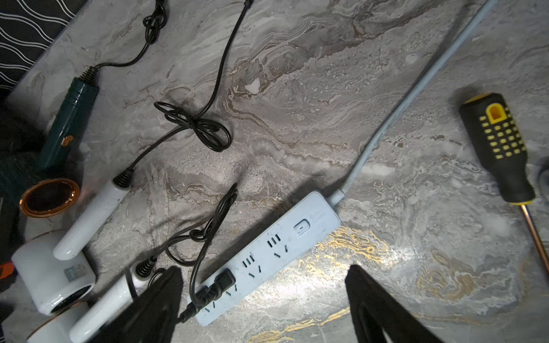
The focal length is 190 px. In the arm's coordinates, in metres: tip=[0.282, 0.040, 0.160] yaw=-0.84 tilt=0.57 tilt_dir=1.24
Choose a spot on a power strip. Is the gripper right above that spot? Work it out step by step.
Power strip: at (309, 222)
Going straight down, the gripper lands at: (300, 220)
Offset right in the image ≈ 0.010 m
Offset up in the image ≈ -0.001 m
Image right, in the arm's axes = (cos(yaw), sin(yaw)) = (cos(-0.84), sin(-0.84)) = (0.667, -0.745)
Image up, in the arm's axes = (-sin(yaw), cos(yaw)) = (0.745, 0.667)
Move = offset right · image right + offset up · image up = 0.010 · (0.667, -0.745) + (-0.001) · (0.745, 0.667) = (0.006, -0.008) m
Goal = tip + move = (0.282, 0.040) + (0.006, -0.008) = (0.288, 0.032) m
Length of the move = √(0.006² + (-0.008)²) = 0.010 m
Lined up (within 0.02 m)? 0.010 < 0.02, so yes
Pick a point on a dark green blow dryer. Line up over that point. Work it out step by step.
Dark green blow dryer: at (39, 183)
Going straight down, the gripper lands at: (300, 220)
Offset right in the image ≈ -0.424 m
Offset up in the image ≈ 0.029 m
Image right, in the arm's axes = (cos(yaw), sin(yaw)) = (cos(-0.84), sin(-0.84)) = (0.667, -0.745)
Image up, in the arm's axes = (-sin(yaw), cos(yaw)) = (0.745, 0.667)
Move = offset right · image right + offset up · image up = -0.424 · (0.667, -0.745) + 0.029 · (0.745, 0.667) = (-0.261, 0.335) m
Goal = tip + move = (0.282, 0.040) + (-0.261, 0.335) = (0.021, 0.375) m
Length of the move = √((-0.261)² + 0.335²) = 0.425 m
Lined up already (within 0.02 m)? 0.425 ≥ 0.02, so no
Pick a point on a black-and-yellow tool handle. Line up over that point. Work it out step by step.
Black-and-yellow tool handle: at (487, 116)
Going straight down, the gripper lands at: (300, 220)
Offset right in the image ≈ 0.159 m
Offset up in the image ≈ 0.095 m
Image right, in the arm's axes = (cos(yaw), sin(yaw)) = (cos(-0.84), sin(-0.84)) = (0.667, -0.745)
Image up, in the arm's axes = (-sin(yaw), cos(yaw)) = (0.745, 0.667)
Move = offset right · image right + offset up · image up = 0.159 · (0.667, -0.745) + 0.095 · (0.745, 0.667) = (0.177, -0.055) m
Goal = tip + move = (0.282, 0.040) + (0.177, -0.055) = (0.459, -0.015) m
Length of the move = √(0.177² + (-0.055)²) = 0.185 m
Lined up already (within 0.02 m)? 0.185 ≥ 0.02, so no
